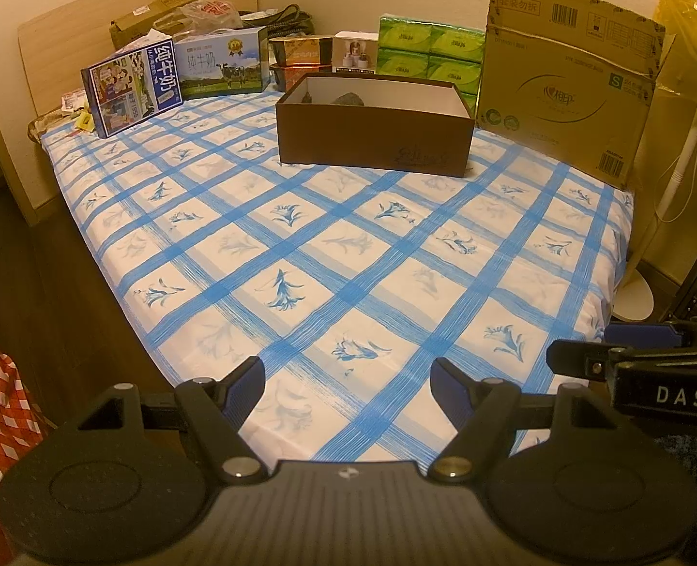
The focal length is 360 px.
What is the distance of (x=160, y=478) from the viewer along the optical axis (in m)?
0.052

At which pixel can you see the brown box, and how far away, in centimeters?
(372, 132), 57.5 centimeters

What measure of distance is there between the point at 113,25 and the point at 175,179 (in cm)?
122.1

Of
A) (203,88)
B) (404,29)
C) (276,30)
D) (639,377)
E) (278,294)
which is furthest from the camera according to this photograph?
(276,30)

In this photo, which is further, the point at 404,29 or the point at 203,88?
the point at 203,88

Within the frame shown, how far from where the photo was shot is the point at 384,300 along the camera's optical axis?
1.362ft

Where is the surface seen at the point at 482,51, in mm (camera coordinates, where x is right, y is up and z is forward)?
(318, 545, 683)

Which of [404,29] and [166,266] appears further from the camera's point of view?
[404,29]

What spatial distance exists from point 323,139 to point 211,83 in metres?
0.629

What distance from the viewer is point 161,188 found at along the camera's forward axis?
582 millimetres

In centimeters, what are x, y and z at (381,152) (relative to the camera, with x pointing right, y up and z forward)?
(5.8, 22.7, 60.1)

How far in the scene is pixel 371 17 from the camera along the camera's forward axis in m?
1.287

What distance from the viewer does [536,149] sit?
73.0 cm

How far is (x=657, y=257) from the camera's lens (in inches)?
40.49

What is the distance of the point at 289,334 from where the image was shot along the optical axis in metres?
0.379

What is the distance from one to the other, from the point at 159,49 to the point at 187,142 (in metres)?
0.399

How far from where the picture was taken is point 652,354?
11.0 cm

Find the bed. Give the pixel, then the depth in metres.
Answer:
[310,268], 0.450 metres

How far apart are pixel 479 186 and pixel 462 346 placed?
1.143 feet
